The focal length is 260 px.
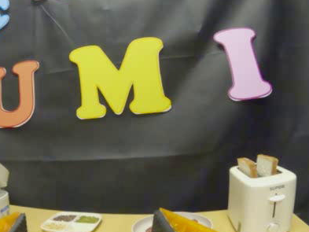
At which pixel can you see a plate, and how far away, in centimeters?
(141, 229), 60.2 centimeters

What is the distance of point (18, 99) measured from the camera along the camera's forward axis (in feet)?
3.038

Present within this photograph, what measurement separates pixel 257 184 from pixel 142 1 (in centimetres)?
85.6

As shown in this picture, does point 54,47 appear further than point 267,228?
Yes

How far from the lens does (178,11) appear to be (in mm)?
938

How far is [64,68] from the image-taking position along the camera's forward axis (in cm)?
93.7

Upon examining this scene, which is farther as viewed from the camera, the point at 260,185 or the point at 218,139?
the point at 218,139

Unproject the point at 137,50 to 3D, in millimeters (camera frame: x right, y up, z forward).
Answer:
(-57, 276, 928)

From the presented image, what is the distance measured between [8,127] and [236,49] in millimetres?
966

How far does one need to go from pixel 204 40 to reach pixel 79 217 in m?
0.818

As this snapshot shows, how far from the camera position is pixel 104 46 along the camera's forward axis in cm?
94.0

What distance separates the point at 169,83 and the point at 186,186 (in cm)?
41.8

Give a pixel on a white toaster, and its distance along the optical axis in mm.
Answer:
[262, 203], 485 mm

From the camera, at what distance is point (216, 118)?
0.892 metres

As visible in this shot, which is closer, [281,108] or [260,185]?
[260,185]

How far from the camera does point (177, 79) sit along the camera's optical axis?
913 millimetres

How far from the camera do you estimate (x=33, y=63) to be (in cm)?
93.8

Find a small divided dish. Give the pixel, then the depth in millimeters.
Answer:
(71, 223), 639 millimeters

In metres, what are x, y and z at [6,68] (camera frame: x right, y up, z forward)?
(-0.623, 0.242, 0.941)

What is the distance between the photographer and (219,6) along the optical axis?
3.022ft
